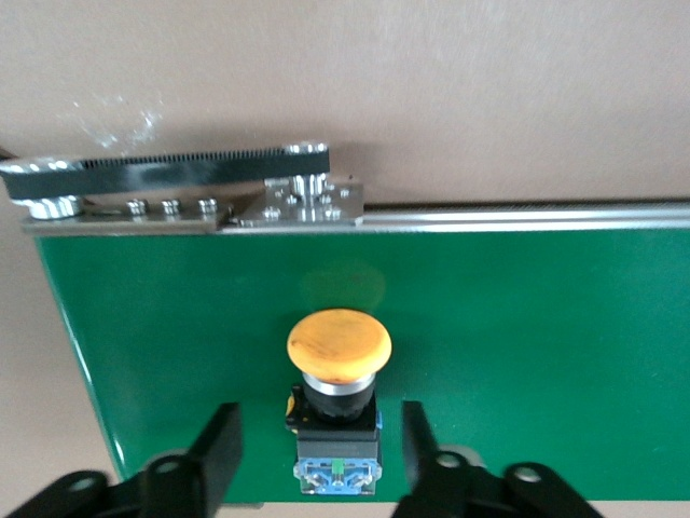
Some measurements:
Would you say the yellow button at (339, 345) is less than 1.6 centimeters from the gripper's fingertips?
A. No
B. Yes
A. No
